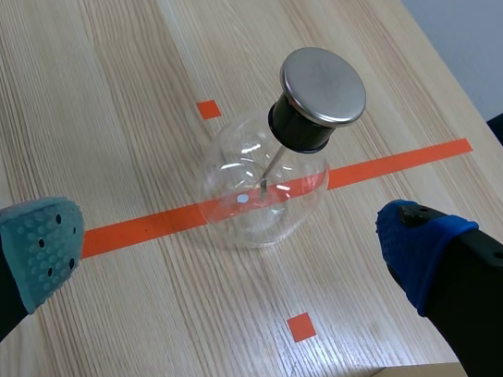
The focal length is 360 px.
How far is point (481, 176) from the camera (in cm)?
43.3
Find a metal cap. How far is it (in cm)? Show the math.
Pixel: (322, 87)
Endpoints: (290, 54), (355, 119)
Apparent size = √((355 - 290)² + (119 - 54)²) = 92 px
Physical size ≈ 5.1 cm
Depth = focal length · physical size / apparent size = 360 · 5.1 / 92 = 20.0 cm
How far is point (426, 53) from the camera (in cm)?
51.2
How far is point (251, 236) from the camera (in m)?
0.310
